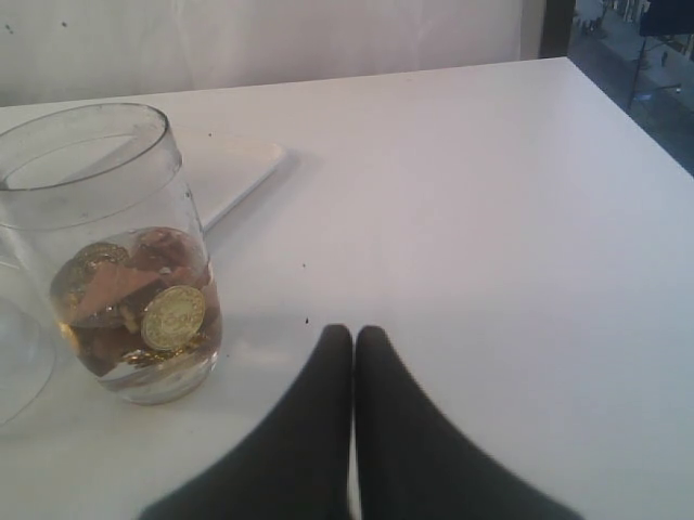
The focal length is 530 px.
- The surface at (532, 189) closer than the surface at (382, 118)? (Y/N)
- Y
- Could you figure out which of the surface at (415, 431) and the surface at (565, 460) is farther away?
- the surface at (565, 460)
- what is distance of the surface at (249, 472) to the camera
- approx. 6.5 cm
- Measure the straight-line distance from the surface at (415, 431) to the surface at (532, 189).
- approx. 40.8 cm
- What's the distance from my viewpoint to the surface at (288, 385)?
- approx. 30.7 cm
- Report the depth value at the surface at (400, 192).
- approx. 46.6 cm
